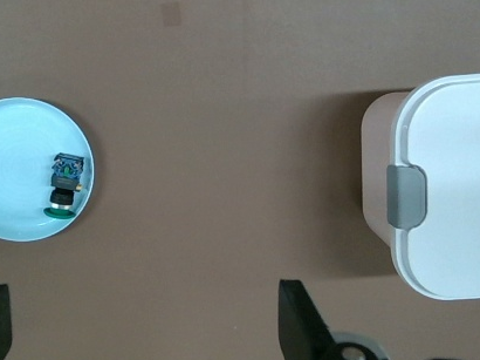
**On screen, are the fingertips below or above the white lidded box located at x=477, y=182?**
Below

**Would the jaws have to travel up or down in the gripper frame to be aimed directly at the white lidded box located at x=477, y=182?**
Down

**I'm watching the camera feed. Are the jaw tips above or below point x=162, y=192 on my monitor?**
Below

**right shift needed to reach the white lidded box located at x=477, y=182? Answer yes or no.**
Yes

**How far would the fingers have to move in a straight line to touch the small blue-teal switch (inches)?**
16.4 in

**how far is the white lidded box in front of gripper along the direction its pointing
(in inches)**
11.7 in

